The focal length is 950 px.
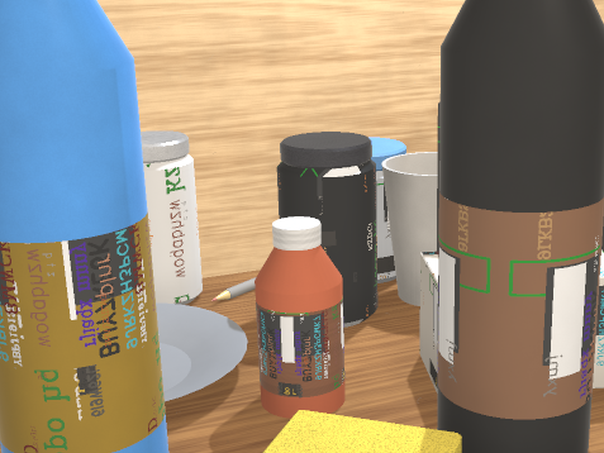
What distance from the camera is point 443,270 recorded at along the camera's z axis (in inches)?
20.21

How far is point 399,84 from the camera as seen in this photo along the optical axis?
118.7cm

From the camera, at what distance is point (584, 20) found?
45.6 centimetres

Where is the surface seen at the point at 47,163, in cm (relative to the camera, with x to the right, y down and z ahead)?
(-11.6, -2.8, 43.8)

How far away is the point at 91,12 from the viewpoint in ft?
1.477

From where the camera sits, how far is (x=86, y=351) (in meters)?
0.467

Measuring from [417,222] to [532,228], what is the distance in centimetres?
27.3

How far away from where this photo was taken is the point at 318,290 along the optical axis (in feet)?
1.886

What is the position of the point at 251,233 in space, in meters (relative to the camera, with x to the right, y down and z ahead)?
(-0.062, 0.009, 1.176)

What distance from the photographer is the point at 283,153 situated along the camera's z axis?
28.14 inches

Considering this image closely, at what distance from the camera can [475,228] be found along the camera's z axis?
48.3 centimetres

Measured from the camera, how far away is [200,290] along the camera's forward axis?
80.5 cm

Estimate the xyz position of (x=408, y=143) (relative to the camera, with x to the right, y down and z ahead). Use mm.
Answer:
(136, -106, 1213)
